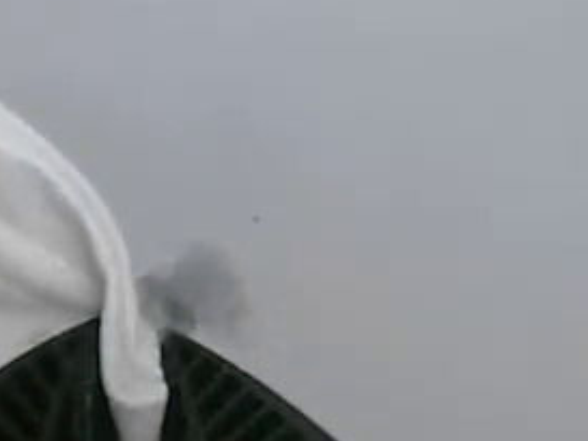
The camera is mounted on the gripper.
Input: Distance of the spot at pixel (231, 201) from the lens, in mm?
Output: 390 mm
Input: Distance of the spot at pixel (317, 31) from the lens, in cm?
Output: 36.0 cm
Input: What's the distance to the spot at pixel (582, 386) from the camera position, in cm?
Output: 38.4 cm
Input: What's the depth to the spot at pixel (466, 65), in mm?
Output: 353 mm
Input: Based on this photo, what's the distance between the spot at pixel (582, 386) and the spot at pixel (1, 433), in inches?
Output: 12.5 in
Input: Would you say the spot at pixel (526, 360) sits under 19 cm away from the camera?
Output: no
